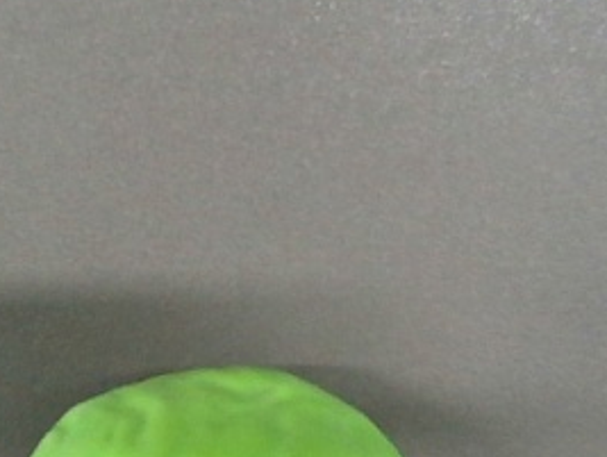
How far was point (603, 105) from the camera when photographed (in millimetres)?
172

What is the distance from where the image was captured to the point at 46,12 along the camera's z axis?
0.17 m

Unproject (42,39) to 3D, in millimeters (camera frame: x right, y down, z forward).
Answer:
(-50, -36, 167)

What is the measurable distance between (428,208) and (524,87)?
0.096ft

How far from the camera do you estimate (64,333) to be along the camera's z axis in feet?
0.56

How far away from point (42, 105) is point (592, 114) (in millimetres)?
106

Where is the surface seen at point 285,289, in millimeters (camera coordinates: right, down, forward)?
(-4, 12, 173)

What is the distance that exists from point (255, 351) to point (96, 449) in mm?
53

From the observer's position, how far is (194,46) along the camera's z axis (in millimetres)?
168

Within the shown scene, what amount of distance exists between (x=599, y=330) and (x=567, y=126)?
0.04 metres

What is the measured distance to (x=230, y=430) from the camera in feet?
0.42

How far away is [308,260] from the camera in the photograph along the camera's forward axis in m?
0.17

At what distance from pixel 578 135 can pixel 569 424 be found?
5.7 centimetres

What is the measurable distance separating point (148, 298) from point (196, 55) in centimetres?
4.8

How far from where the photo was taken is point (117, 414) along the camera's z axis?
13.2 centimetres

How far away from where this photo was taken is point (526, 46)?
0.17 meters

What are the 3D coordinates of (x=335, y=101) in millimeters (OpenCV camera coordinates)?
(6, -24, 170)

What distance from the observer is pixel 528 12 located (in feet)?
0.56
